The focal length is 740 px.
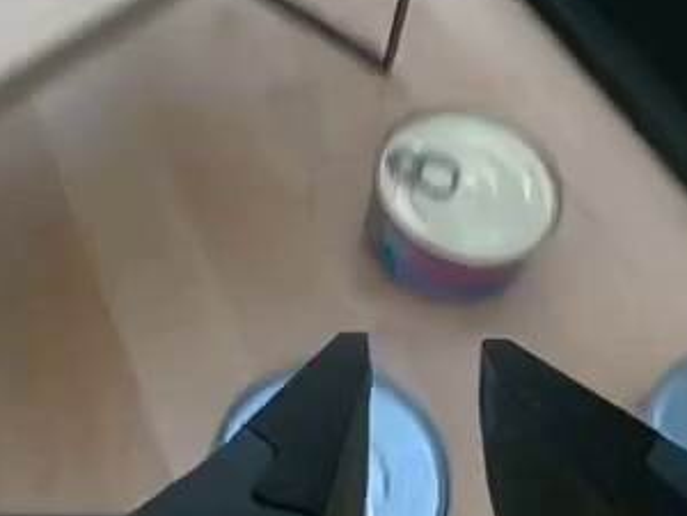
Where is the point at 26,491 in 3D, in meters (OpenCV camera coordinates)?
(-0.113, 0.083, 0.269)

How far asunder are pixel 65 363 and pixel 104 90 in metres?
0.148

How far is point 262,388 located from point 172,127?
0.507 feet

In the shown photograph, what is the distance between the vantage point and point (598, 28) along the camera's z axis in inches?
17.00

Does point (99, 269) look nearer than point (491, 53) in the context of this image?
Yes

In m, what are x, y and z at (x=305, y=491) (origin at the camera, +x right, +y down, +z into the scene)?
(-0.003, 0.019, 0.063)

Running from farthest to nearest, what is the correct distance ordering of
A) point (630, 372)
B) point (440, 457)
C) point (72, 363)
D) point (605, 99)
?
point (605, 99), point (630, 372), point (72, 363), point (440, 457)

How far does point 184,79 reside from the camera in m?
0.387

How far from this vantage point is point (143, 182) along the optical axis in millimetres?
347

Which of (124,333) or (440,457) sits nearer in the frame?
(440,457)

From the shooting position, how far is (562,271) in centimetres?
35.4

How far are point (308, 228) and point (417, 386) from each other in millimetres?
90

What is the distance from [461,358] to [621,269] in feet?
0.330

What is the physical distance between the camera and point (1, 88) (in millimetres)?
185

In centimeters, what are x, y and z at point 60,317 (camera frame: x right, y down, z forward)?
(-11.5, 2.4, 30.5)

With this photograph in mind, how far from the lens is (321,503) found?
0.061 m

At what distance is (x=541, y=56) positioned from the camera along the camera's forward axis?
1.429 ft

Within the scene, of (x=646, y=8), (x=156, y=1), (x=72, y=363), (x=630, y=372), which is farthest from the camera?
(x=646, y=8)

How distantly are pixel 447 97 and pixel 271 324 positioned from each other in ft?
0.558

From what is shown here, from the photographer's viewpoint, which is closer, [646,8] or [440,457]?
[440,457]

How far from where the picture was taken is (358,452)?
0.273ft

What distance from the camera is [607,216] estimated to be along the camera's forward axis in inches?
14.79

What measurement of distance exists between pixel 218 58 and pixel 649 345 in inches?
10.28
